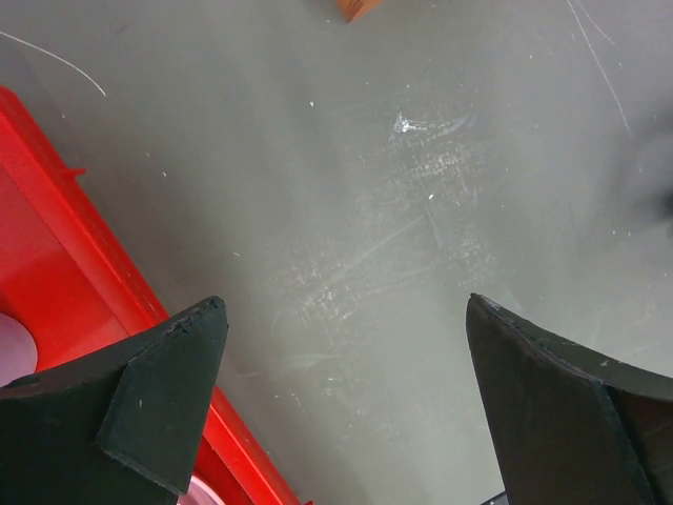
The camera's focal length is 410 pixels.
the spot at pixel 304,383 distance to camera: 31.2 centimeters.
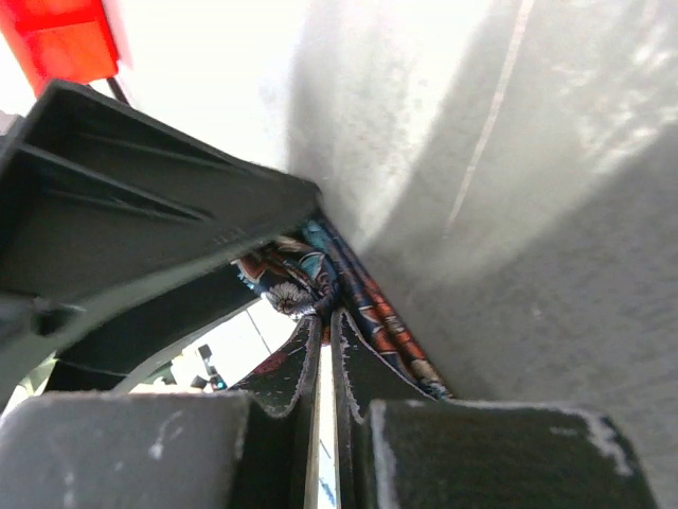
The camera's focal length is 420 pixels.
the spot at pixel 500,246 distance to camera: 8.0 centimeters.
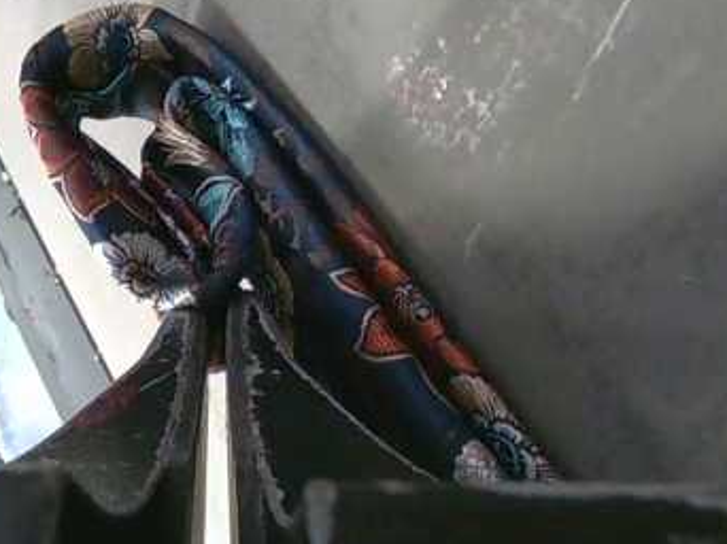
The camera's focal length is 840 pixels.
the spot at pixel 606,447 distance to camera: 11.1 centimeters.
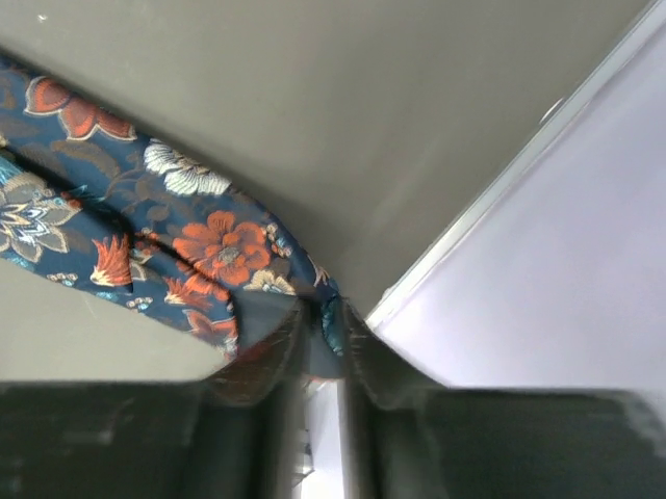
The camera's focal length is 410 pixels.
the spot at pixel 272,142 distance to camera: 13.4 centimeters.
